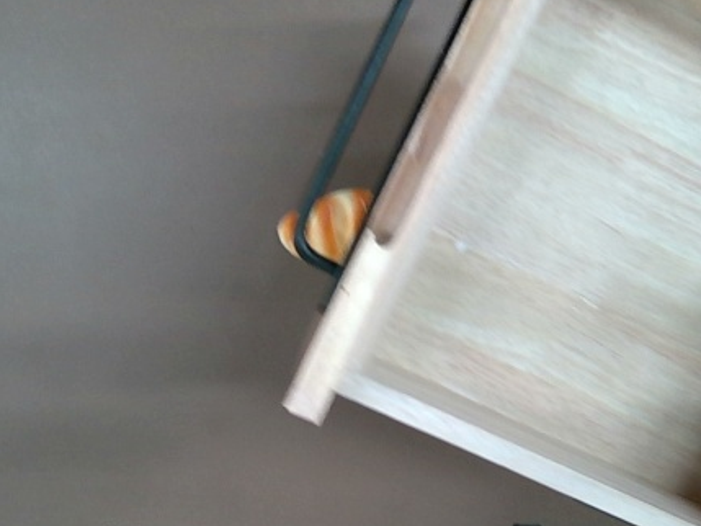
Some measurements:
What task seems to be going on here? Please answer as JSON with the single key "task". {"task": "opening or closing a drawer"}
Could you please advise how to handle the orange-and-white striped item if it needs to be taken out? Ease it out gently.
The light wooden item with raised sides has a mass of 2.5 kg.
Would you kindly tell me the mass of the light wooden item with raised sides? 2.5 kg
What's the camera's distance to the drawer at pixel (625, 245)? The depth is 38.5 cm.
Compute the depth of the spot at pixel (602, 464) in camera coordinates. Roughly 37.9 cm from the viewpoint.
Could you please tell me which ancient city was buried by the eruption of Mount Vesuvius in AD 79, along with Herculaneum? The city was Pompeii.
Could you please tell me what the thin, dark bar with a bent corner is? It is a handle.
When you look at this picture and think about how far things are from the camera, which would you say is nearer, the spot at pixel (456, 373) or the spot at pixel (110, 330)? Going with the spot at pixel (456, 373).
